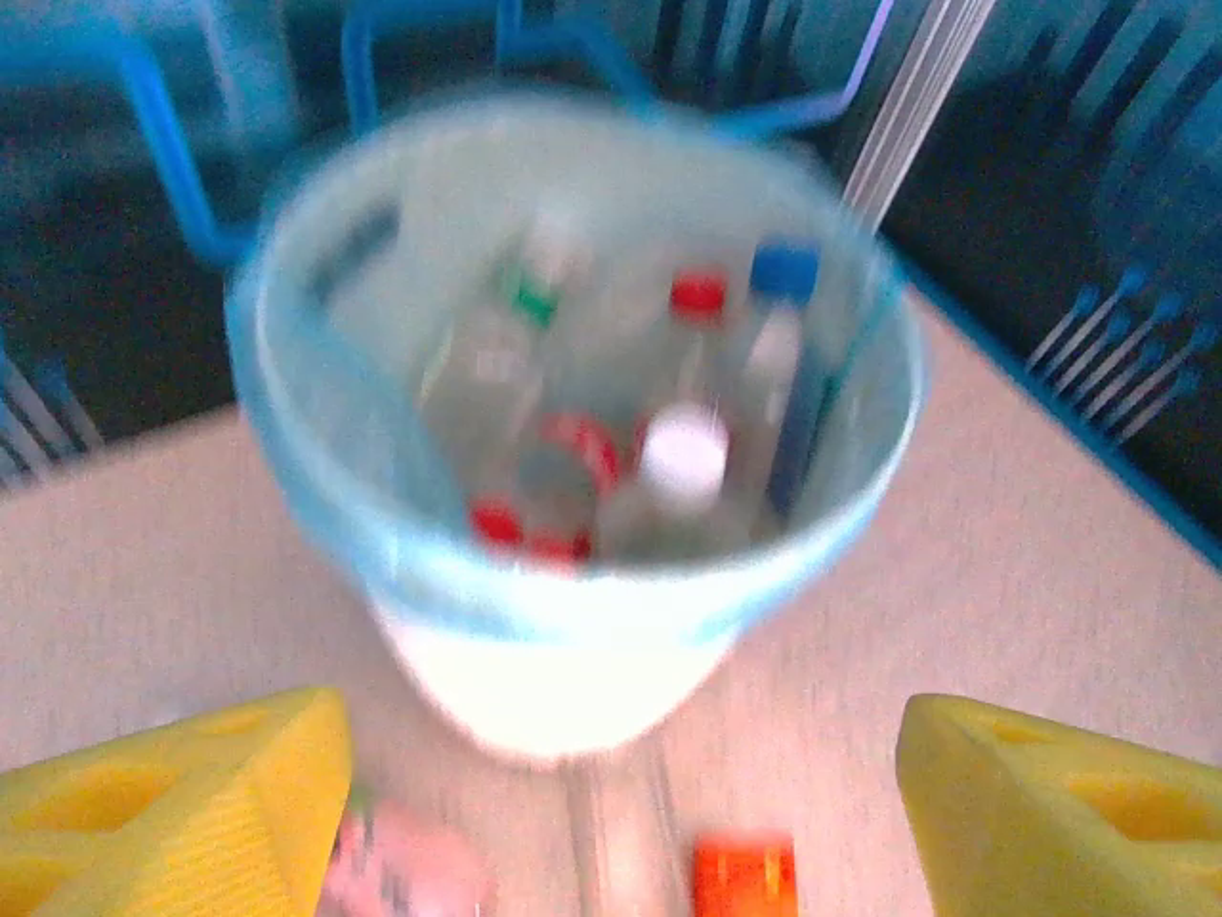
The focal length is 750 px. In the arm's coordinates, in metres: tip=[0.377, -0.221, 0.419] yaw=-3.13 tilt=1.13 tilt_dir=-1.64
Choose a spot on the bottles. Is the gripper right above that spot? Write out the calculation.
Bottles: pixel (659, 469)
Spot straight below the gripper: below the image
Error right in the image ≈ 0.036 m
Error up in the image ≈ 0.136 m
Image right, in the arm's axes = (cos(yaw), sin(yaw)) = (cos(-3.13), sin(-3.13)) = (-1.000, -0.012)
Image up, in the arm's axes = (-sin(yaw), cos(yaw)) = (0.012, -1.000)
Move = error right × image right + error up × image up = 0.036 × (-1.000, -0.012) + 0.136 × (0.012, -1.000) = (-0.034, -0.136) m
Target = tip + move = (0.377, -0.221) + (-0.034, -0.136) = (0.343, -0.357) m
Distance to move = √((-0.034)² + (-0.136)²) = 0.140 m
Lined up (within 0.02 m)? 0.140 ≥ 0.02, so no
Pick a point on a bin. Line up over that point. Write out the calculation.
Bin: pixel (308, 449)
Spot straight below the gripper: below the image
Error right in the image ≈ -0.084 m
Error up in the image ≈ 0.115 m
Image right, in the arm's axes = (cos(yaw), sin(yaw)) = (cos(-3.13), sin(-3.13)) = (-1.000, -0.012)
Image up, in the arm's axes = (-sin(yaw), cos(yaw)) = (0.012, -1.000)
Move = error right × image right + error up × image up = -0.084 × (-1.000, -0.012) + 0.115 × (0.012, -1.000) = (0.085, -0.114) m
Target = tip + move = (0.377, -0.221) + (0.085, -0.114) = (0.462, -0.335) m
Distance to move = √(0.085² + (-0.114)²) = 0.142 m
Lined up to begin with (within 0.02 m)? 0.142 ≥ 0.02, so no
